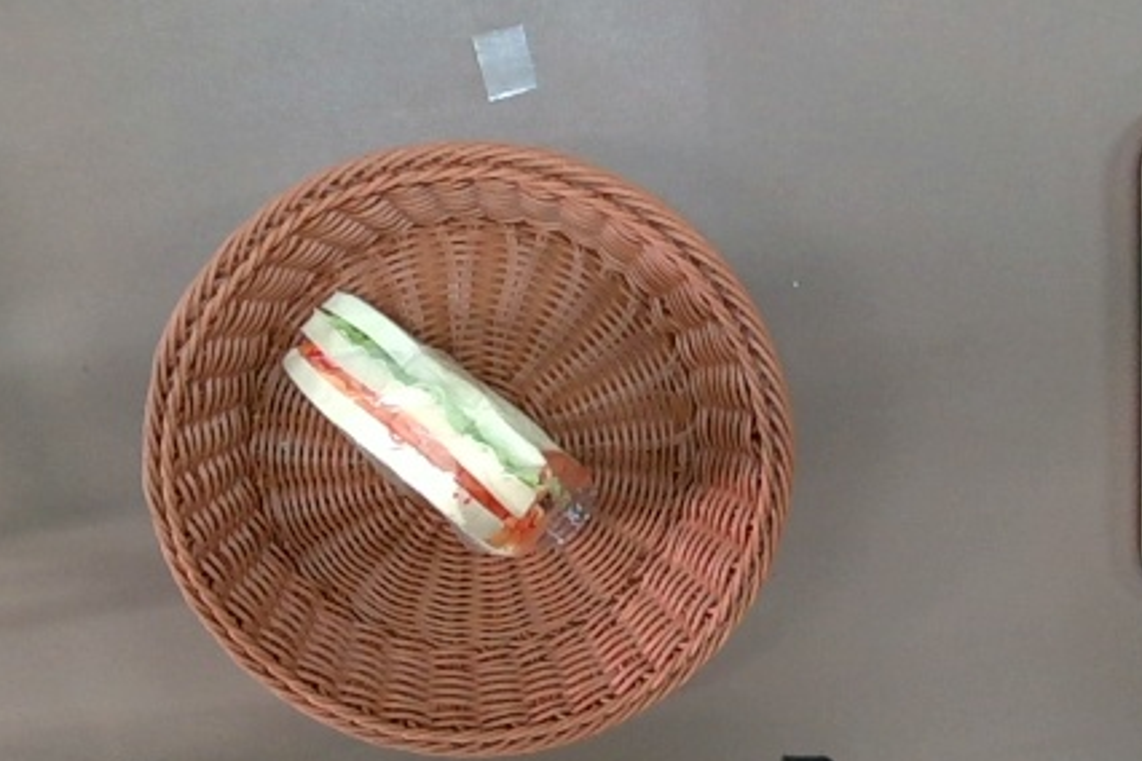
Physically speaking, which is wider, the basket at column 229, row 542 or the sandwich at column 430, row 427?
the basket
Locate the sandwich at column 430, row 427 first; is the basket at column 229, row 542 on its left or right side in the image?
left
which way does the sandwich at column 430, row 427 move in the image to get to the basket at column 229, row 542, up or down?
down
